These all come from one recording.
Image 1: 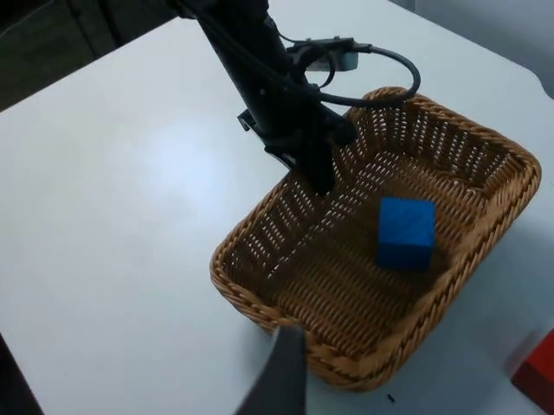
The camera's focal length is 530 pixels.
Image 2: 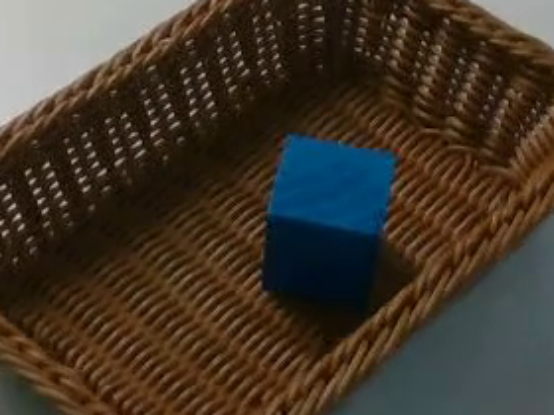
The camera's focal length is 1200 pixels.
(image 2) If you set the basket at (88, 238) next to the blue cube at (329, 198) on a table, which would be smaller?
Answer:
the blue cube
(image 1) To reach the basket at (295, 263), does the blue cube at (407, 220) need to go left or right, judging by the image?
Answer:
left
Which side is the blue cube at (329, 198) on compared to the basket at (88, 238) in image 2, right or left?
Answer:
right
